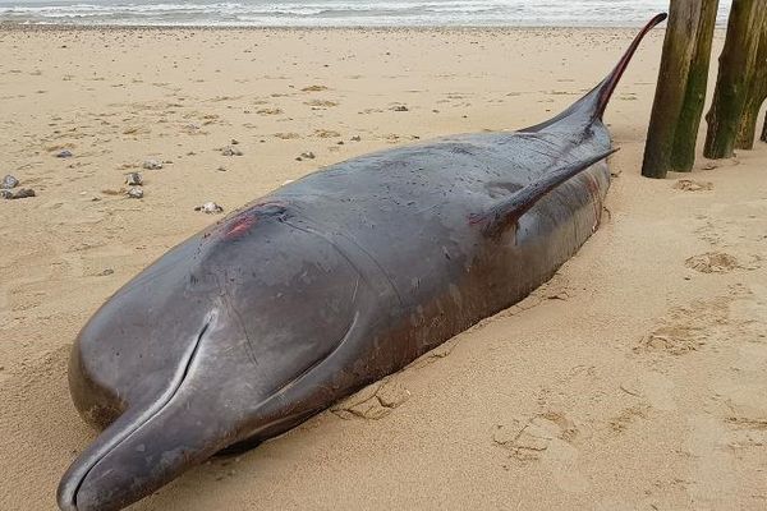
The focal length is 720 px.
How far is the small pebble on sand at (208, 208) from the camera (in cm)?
416.8
